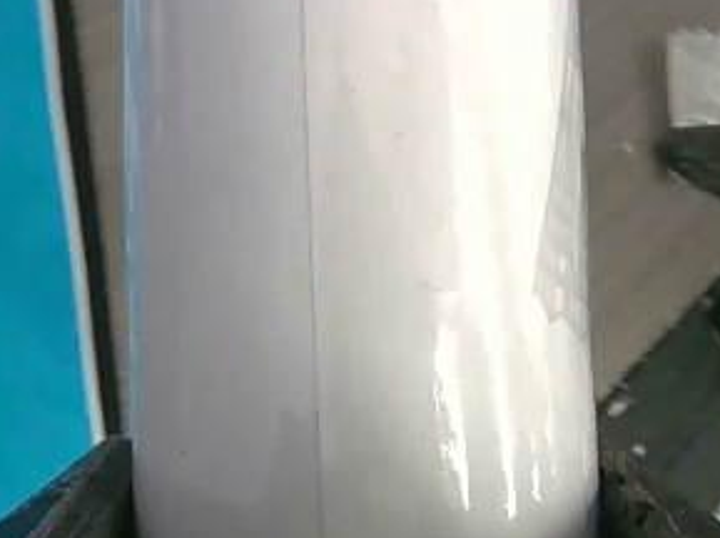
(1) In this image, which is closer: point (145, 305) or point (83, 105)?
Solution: Point (145, 305) is closest.
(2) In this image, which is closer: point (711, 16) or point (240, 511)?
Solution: Point (240, 511) is closest.
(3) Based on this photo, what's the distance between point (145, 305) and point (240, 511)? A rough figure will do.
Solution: Just about 0.03 m.
